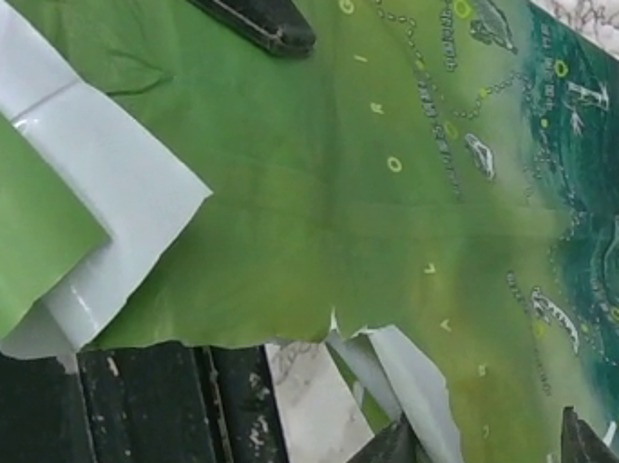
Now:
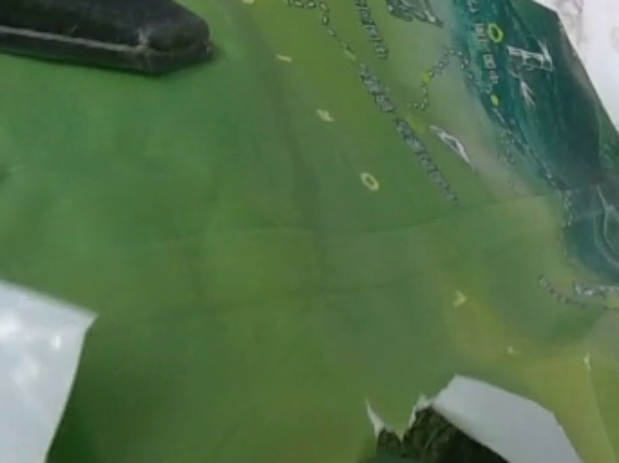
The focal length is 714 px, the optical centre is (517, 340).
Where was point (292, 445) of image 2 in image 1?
moved
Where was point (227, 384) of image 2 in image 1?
moved
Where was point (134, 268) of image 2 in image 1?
moved
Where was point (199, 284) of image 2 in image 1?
moved
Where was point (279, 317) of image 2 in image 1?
moved
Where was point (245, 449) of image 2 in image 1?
moved
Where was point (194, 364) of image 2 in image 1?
moved
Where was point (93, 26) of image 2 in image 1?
moved
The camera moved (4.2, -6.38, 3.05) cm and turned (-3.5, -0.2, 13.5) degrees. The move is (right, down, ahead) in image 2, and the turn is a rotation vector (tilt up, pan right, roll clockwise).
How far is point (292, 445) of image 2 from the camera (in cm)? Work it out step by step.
In image 1: it moved, so can't triangulate
Depth ≈ 8.4 cm
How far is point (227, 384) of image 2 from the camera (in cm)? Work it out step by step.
In image 1: it moved, so can't triangulate
Depth ≈ 8.0 cm
